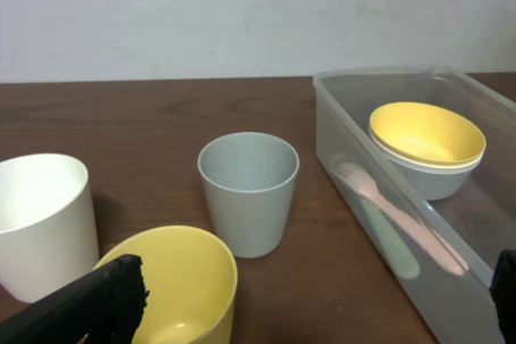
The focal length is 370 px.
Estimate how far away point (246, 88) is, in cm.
57.4
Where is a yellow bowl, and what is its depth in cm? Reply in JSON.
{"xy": [423, 131], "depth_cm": 42.5}
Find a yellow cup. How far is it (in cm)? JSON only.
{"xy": [189, 272], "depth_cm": 23.2}
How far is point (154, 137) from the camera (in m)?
0.443
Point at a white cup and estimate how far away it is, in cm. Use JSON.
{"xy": [46, 197], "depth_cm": 27.6}
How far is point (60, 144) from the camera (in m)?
0.414
